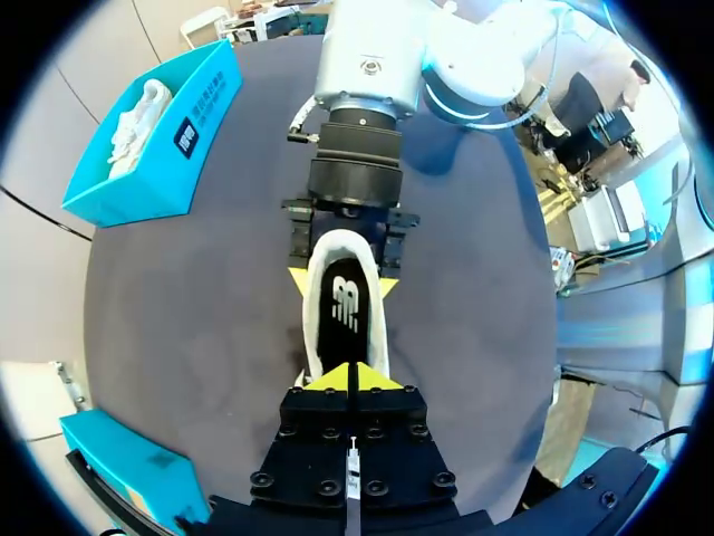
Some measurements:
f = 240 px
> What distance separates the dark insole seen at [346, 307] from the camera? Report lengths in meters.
Looks like 0.258 m.
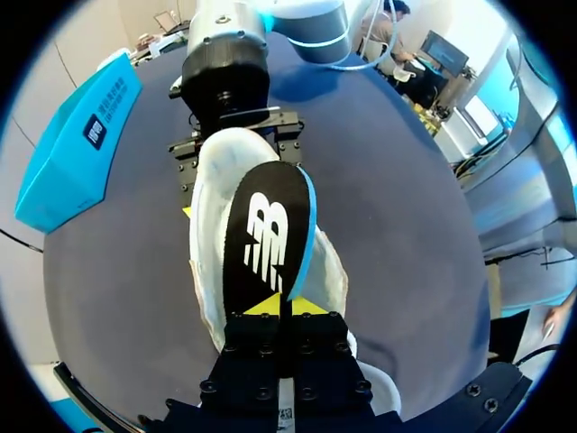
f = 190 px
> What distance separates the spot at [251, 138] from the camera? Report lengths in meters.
Looks like 0.110 m.
